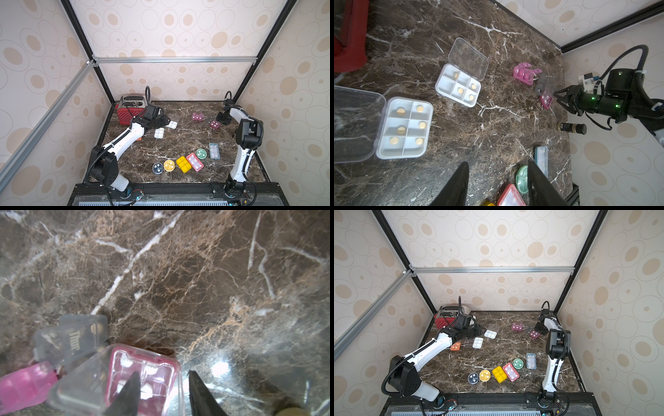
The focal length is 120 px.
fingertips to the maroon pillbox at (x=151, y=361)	0.9 inches
